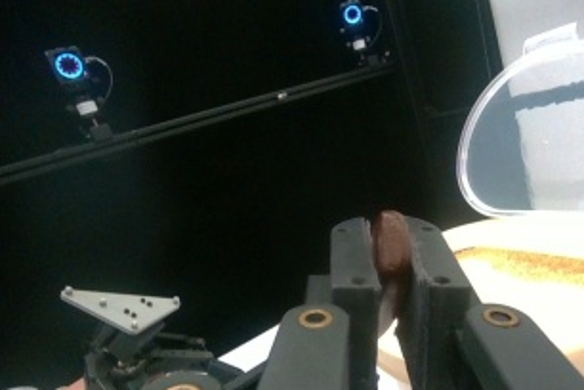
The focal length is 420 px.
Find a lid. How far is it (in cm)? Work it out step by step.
Position in the image: (565, 150)
Opposite edges: (565, 41), (565, 213)
Size in the image = 213 - 41 = 172 px
True size ≈ 12.4 cm
Distance from the camera = focal length * true size / size in the image = 420 * 12.4 / 172 = 30.3 cm
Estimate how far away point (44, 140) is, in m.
1.010
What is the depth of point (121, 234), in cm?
112.4
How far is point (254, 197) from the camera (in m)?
1.327
